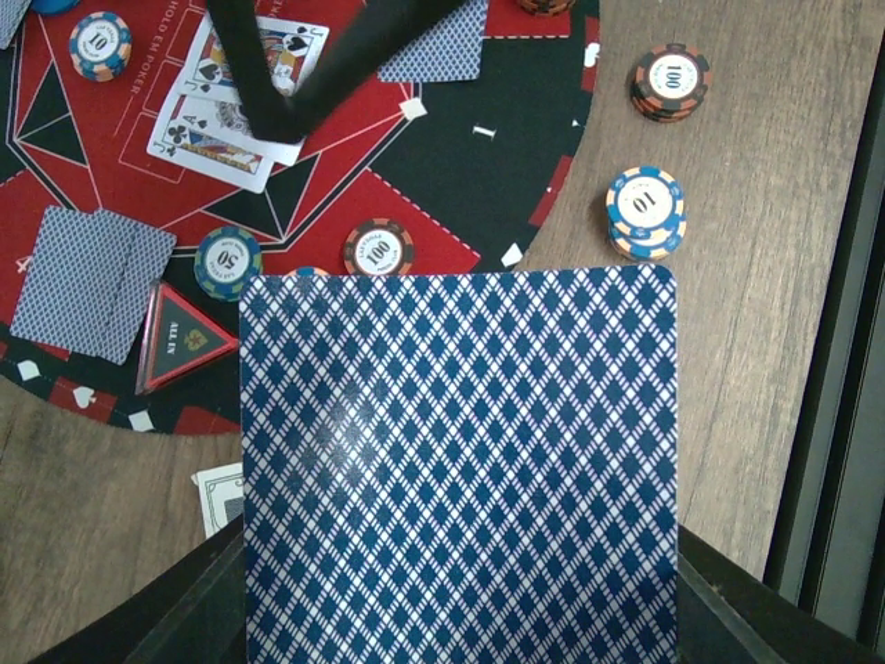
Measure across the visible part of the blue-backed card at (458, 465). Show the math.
Real span ≈ 5.8 cm
Edge pixels: (244, 467), (677, 463)
Span in the image = sqrt((677 - 244)^2 + (467 - 463)^2) = 433 px
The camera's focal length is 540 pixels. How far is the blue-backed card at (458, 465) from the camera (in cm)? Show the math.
Distance = focal length * real span / span in the image = 540 * 5.8 / 433 = 7.2 cm
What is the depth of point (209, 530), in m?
0.290
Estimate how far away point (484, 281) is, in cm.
7.4
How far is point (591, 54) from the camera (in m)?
0.313
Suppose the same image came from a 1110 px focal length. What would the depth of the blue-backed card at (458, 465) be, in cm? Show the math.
Distance = focal length * real span / span in the image = 1110 * 5.8 / 433 = 14.9 cm
